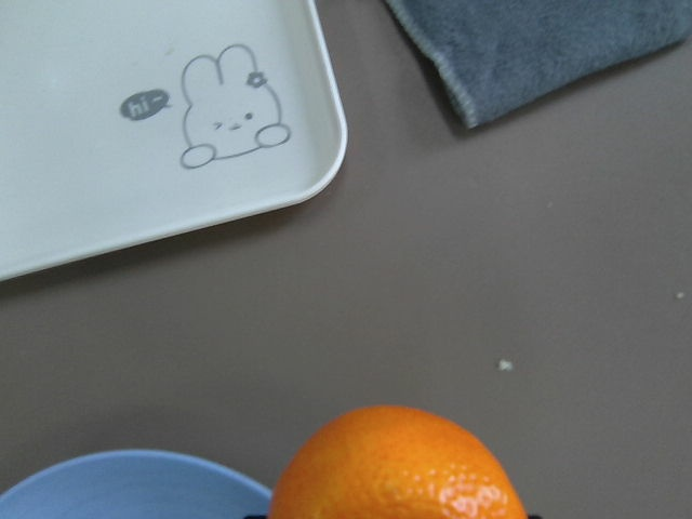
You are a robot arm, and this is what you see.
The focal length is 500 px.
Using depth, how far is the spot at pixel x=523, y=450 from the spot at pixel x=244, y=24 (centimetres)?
25.7 cm
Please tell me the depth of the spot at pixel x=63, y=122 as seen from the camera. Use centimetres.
27.8 cm
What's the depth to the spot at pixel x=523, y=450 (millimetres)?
222 mm
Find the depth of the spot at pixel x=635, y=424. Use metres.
0.218 m
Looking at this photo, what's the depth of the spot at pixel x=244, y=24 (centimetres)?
27.3 cm
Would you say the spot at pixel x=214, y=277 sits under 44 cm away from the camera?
yes
